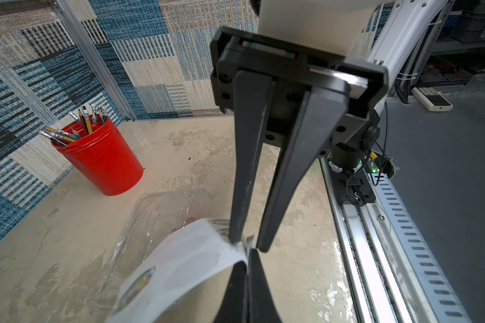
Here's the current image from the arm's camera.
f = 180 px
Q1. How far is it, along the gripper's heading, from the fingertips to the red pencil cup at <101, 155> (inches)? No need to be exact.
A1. 11

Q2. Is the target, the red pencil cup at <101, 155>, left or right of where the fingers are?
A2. left

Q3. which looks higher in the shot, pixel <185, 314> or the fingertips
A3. the fingertips

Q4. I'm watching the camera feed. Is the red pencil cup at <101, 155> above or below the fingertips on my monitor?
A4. above

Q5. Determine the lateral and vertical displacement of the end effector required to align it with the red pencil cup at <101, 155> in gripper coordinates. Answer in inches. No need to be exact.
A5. 12 to the left / 3 down

